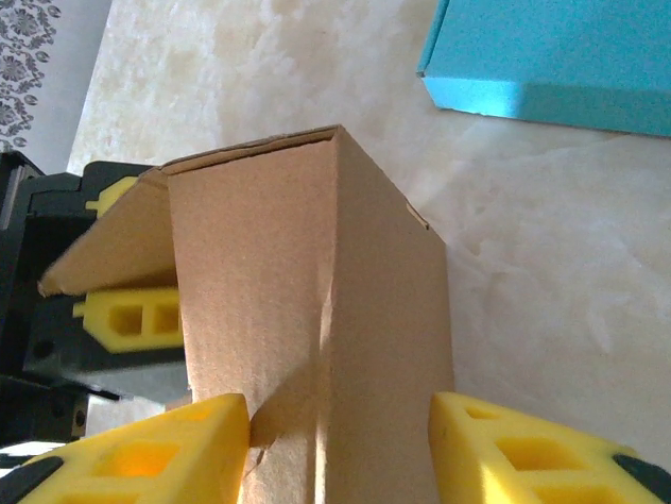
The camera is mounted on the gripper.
Query: Let me know the depth of point [188, 298]. (Unit: millimeters)
Result: From the viewpoint of this photo, point [188, 298] is 104 mm away.
Query: How much distance separates the camera from point [566, 155], in millimeters?
Result: In camera coordinates, point [566, 155] has a depth of 190 mm.
Query: Is distance camera to point [219, 369] smaller than 60 mm? Reply YES or NO.
Result: NO
Query: I need to know if point [243, 184] is closer than 180 mm to the camera. Reply YES or NO.
Result: YES
Query: distance camera point [305, 60]
(Unit: millimeters)
Result: Point [305, 60] sits 302 mm from the camera.
